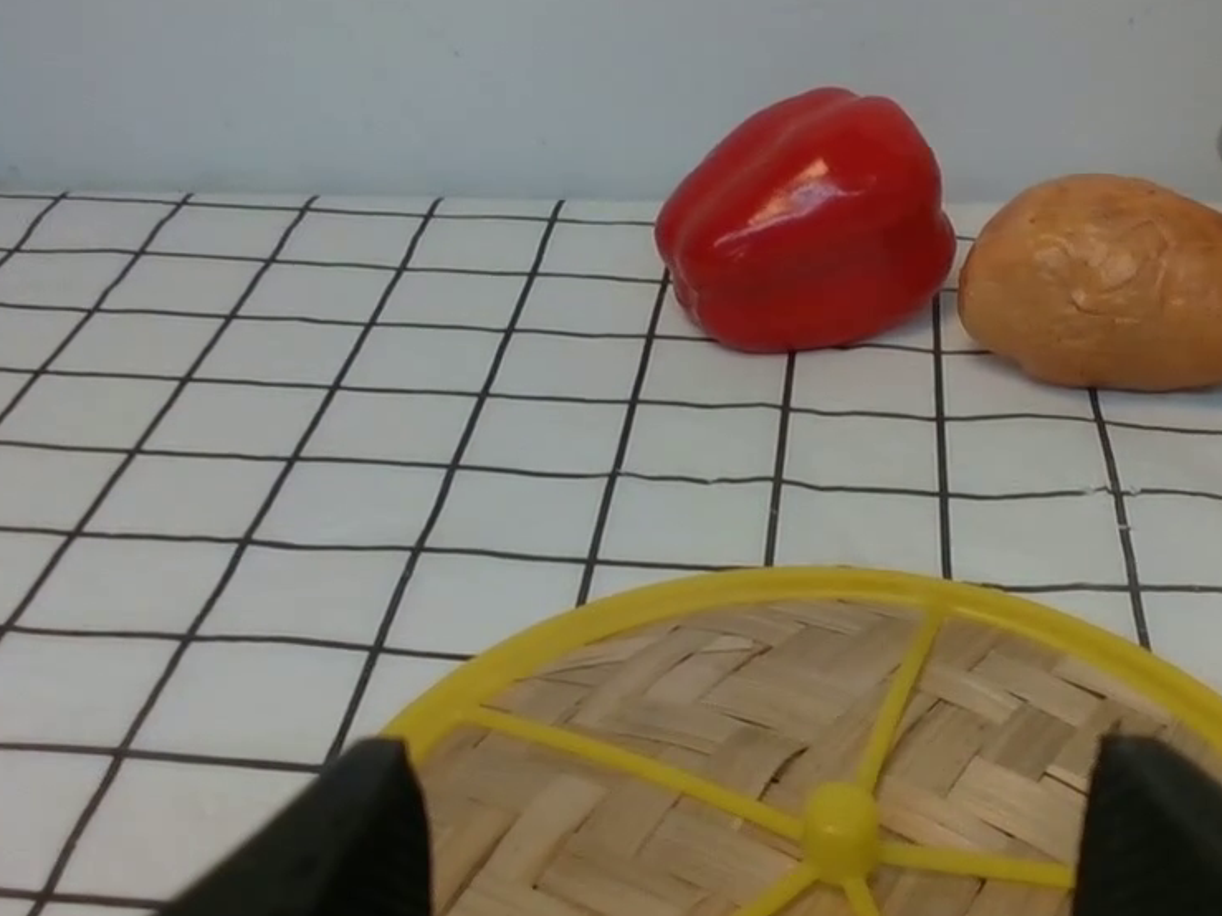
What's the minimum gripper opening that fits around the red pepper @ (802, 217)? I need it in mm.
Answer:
88
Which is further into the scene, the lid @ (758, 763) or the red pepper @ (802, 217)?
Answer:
red pepper
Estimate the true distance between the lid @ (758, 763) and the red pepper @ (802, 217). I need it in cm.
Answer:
19.0
